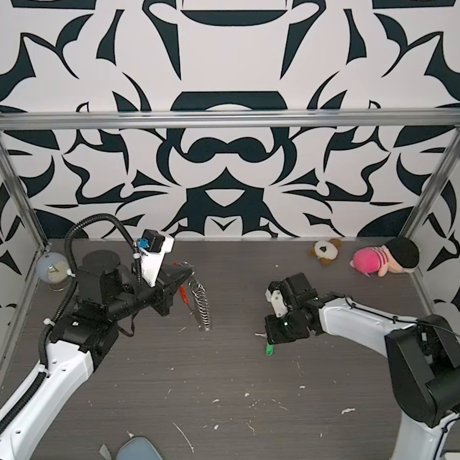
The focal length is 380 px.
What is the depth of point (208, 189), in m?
1.15
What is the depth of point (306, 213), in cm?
122.9
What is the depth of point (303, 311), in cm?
74.6
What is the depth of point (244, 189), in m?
1.15
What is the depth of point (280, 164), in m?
1.09
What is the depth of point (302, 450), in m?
0.84
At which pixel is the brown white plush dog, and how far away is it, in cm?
(325, 252), 118.3 cm
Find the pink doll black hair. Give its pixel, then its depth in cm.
(399, 254), 112.0 cm
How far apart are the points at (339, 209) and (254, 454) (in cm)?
77.5
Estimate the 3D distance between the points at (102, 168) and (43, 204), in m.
0.24
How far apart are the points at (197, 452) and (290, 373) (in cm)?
29.5
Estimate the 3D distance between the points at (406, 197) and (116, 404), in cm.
101.7
